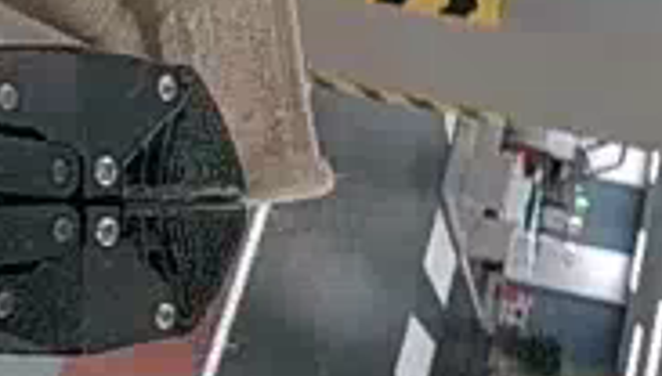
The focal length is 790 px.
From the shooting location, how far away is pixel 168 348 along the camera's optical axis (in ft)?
8.568

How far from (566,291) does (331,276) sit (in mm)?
10945

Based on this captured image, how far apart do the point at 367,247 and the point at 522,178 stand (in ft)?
12.643

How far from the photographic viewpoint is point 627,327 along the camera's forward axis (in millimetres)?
13245

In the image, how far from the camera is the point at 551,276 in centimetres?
1375.7

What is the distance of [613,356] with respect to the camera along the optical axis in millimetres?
13649

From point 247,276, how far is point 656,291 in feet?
30.432

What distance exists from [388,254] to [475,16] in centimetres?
322.0

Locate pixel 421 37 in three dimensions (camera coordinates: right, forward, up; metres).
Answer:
(0.280, 2.397, 0.458)

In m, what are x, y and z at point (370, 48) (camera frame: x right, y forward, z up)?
(0.137, 2.581, 0.451)

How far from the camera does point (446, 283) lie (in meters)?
8.009

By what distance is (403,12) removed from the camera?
229.4cm

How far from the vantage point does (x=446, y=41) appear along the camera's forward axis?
236.0 cm

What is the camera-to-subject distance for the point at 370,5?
2309 mm

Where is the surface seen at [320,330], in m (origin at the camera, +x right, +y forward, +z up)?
(-0.038, 4.085, -0.724)

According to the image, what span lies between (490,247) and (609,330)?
21.846 ft

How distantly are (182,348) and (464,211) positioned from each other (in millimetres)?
5196

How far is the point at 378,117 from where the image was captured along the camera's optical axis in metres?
4.318
